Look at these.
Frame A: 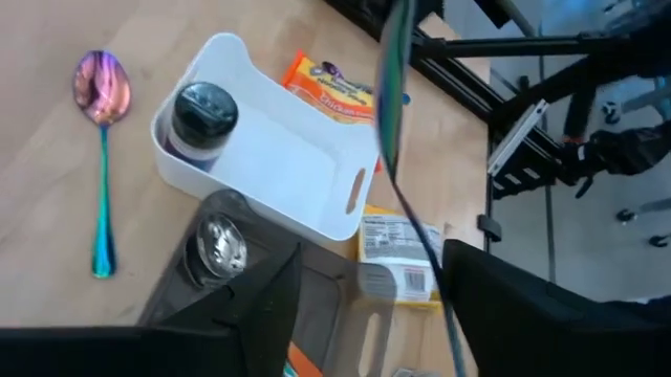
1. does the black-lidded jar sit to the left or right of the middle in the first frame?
Left.
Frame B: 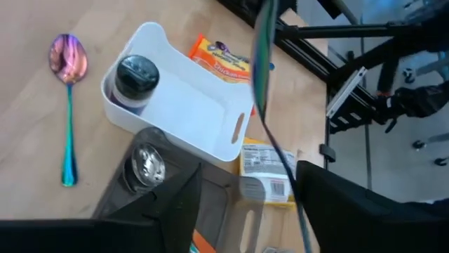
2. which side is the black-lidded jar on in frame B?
Left.
